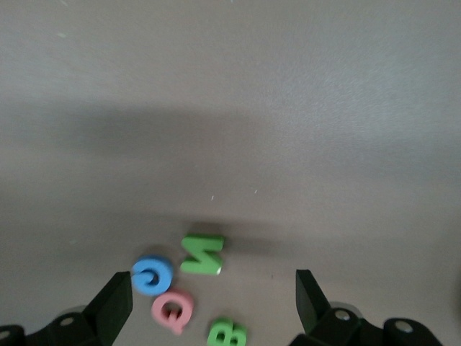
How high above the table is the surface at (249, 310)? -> 0.0 centimetres
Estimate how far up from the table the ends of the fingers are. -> 5.7 centimetres
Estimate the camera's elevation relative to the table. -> 20.4 centimetres
